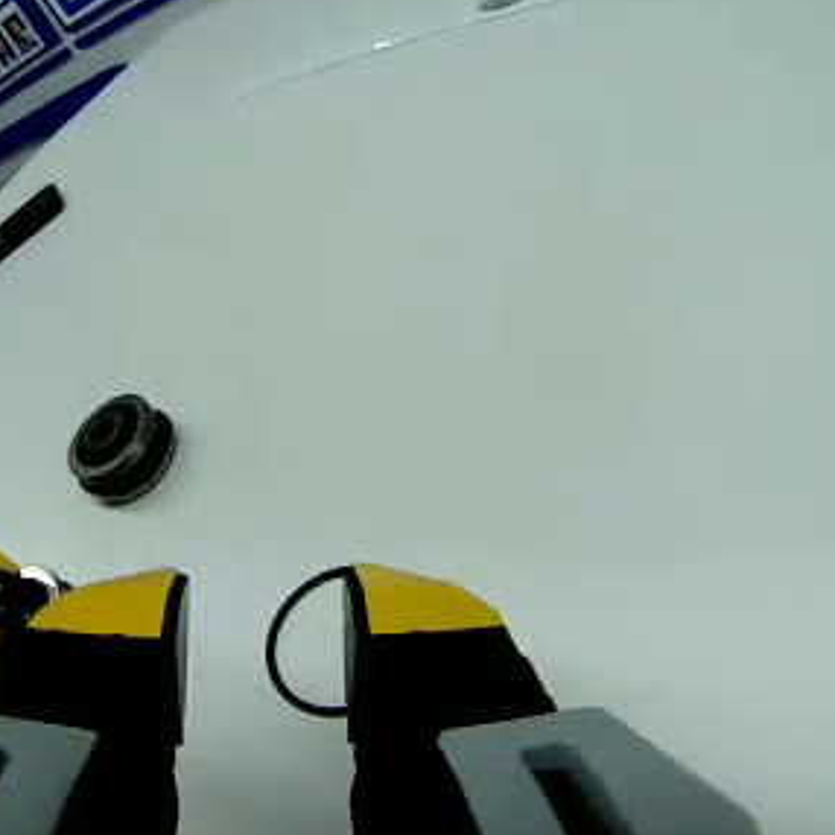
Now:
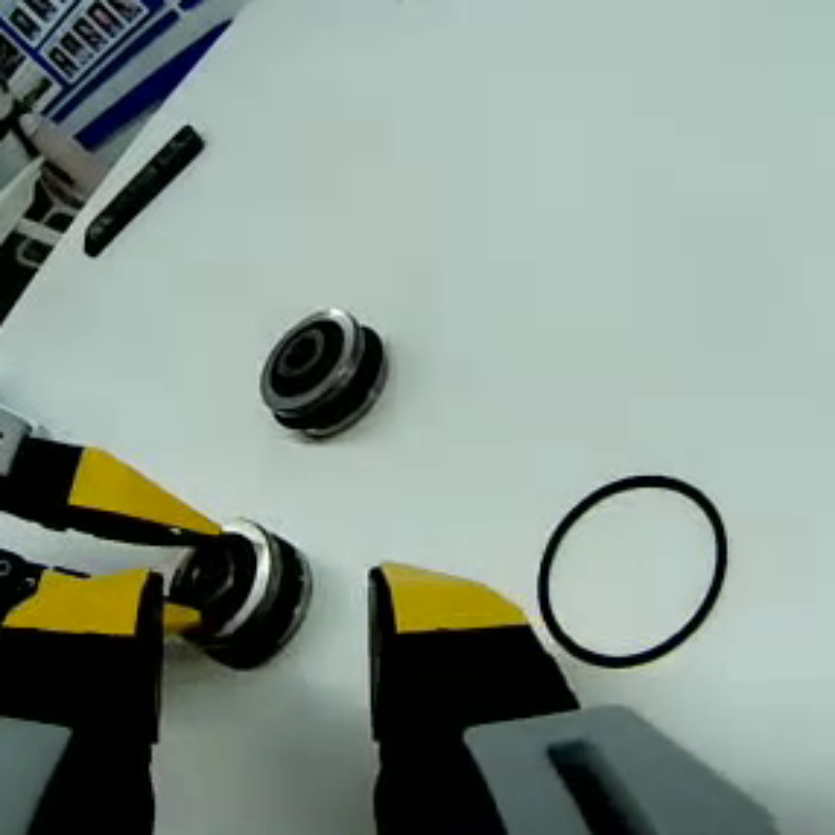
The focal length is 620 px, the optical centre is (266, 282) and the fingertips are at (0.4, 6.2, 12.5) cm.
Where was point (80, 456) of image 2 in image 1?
out of view
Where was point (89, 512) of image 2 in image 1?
out of view
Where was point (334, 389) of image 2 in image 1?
[127, 464]
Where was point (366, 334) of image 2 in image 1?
[159, 418]
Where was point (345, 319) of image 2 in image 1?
[142, 405]
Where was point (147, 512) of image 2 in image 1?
out of view
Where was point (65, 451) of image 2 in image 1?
out of view
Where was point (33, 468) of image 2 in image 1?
out of view
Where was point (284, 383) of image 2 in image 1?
[87, 455]
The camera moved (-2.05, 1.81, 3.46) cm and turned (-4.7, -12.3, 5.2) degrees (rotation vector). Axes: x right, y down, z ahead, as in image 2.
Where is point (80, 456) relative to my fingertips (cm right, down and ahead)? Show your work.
In image 1: out of view, so can't triangulate
Depth by eye: about 18.1 cm
Right of the camera: about -5.8 cm
Down from the camera: about 5.4 cm
From the fingertips = (right, down, depth) - fingertips = (-5.8, 5.4, 18.1) - (0.4, 6.2, 12.5) = (-6.2, -0.8, 5.6) cm
Between the fingers? no
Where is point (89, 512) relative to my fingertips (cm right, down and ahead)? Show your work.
In image 1: out of view, so can't triangulate
Depth by eye: about 17.0 cm
Right of the camera: about -5.3 cm
Down from the camera: about 6.8 cm
From the fingertips = (right, down, depth) - fingertips = (-5.3, 6.8, 17.0) - (0.4, 6.2, 12.5) = (-5.7, 0.6, 4.5) cm
Between the fingers? no
